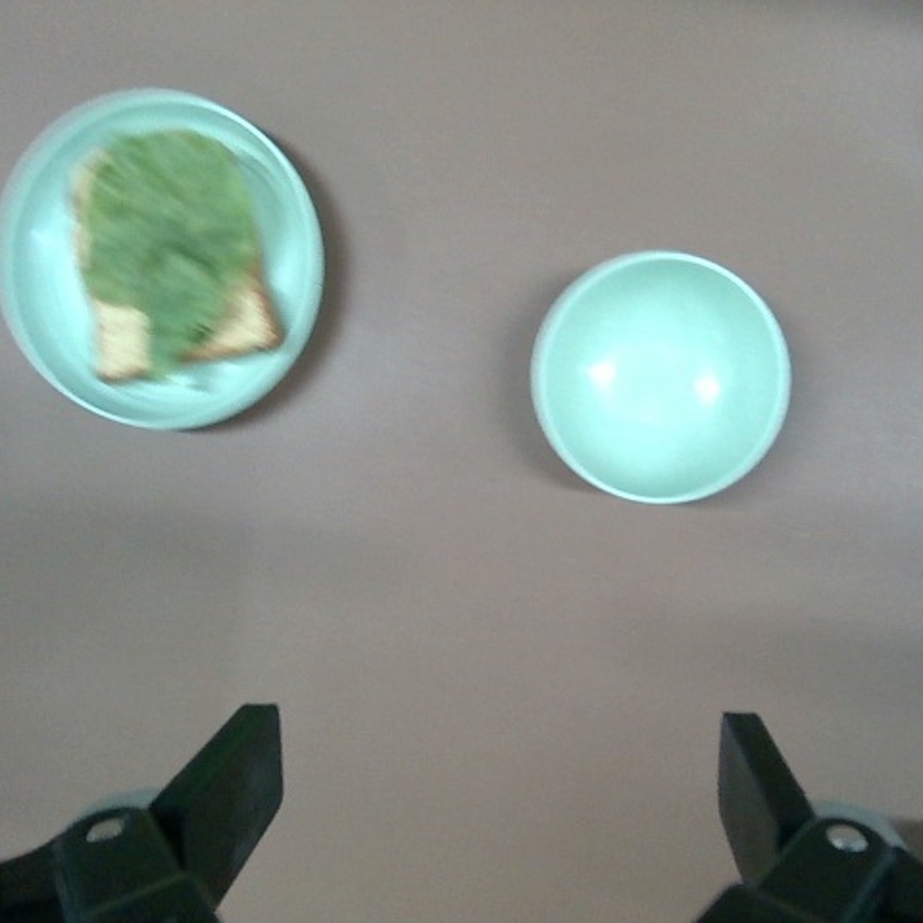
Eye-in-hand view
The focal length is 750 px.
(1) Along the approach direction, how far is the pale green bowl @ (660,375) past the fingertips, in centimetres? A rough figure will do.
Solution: About 29cm
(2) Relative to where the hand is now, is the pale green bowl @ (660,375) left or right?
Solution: Right
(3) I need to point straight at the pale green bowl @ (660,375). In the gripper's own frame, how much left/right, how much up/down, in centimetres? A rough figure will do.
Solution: Right: 8cm, up: 9cm
